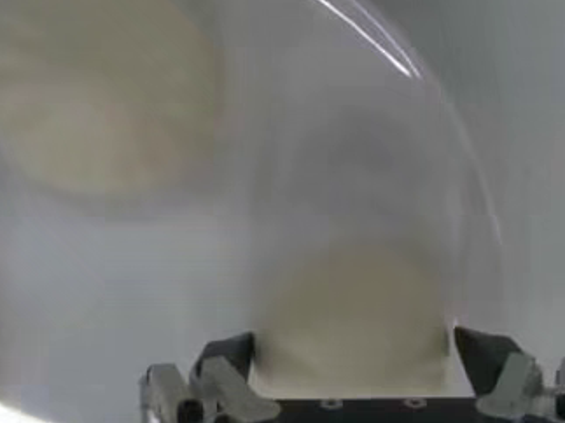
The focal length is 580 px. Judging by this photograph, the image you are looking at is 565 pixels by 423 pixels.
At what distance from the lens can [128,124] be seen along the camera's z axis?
214 mm

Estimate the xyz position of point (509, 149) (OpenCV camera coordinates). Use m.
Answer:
(0.106, -0.029, 0.260)

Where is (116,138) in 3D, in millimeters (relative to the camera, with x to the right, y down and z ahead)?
(-59, -26, 214)

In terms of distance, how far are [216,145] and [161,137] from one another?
21 millimetres

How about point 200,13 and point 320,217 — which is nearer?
point 200,13

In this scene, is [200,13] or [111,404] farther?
[111,404]

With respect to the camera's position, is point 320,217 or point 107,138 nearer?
point 107,138

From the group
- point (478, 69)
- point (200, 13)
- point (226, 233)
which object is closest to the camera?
point (200, 13)

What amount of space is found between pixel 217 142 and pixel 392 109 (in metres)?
0.070

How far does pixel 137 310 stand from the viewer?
0.770ft

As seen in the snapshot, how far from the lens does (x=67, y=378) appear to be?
23.6cm

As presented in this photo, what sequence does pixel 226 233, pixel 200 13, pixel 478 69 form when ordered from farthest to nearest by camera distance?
1. pixel 478 69
2. pixel 226 233
3. pixel 200 13

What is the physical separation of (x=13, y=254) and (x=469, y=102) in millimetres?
207

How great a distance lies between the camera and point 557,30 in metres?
0.262

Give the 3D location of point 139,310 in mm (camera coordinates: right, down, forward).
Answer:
(-56, 39, 235)

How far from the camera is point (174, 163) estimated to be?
0.221 m

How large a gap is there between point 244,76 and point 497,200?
12.8cm

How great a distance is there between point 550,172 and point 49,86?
221mm

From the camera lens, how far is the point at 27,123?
234 millimetres

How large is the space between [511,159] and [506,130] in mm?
14

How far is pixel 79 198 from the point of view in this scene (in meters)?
0.238

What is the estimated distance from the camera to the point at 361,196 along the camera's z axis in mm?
245

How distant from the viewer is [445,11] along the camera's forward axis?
25.2 cm
